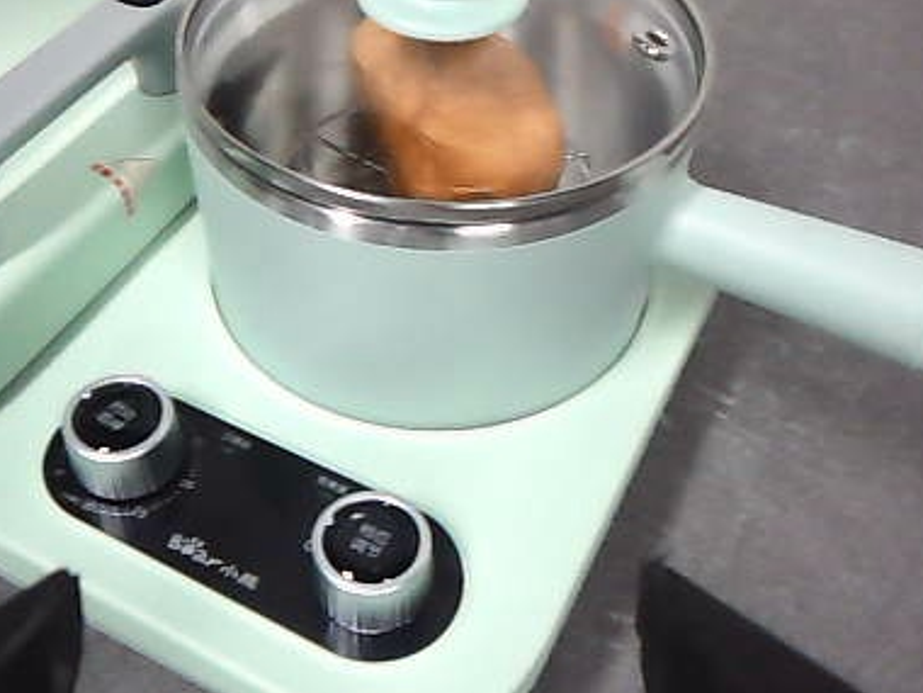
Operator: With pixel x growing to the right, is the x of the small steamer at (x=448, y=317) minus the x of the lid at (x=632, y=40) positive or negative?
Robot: negative
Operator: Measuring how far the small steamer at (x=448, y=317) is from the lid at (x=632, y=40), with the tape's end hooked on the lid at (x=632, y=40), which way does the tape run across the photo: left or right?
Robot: left
